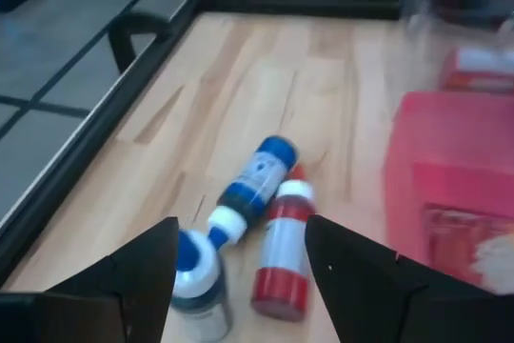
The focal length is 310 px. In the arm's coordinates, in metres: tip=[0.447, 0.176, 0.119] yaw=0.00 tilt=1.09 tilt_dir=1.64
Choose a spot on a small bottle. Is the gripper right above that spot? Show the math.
Small bottle: pixel (245, 199)
Spot straight below the gripper: (258, 331)
Gap right in the image ≈ -0.002 m
Gap up in the image ≈ 0.081 m
Image right, in the arm's axes = (cos(yaw), sin(yaw)) = (cos(0.00), sin(0.00)) = (1.000, 0.000)
Image up, in the arm's axes = (-sin(yaw), cos(yaw)) = (0.000, 1.000)
Move = gap right · image right + gap up · image up = -0.002 · (1.000, 0.000) + 0.081 · (0.000, 1.000) = (-0.002, 0.081) m
Target = tip + move = (0.447, 0.176) + (-0.002, 0.081) = (0.445, 0.257) m
Length of the move = √((-0.002)² + 0.081²) = 0.081 m
Lined up (within 0.02 m)? 0.081 ≥ 0.02, so no
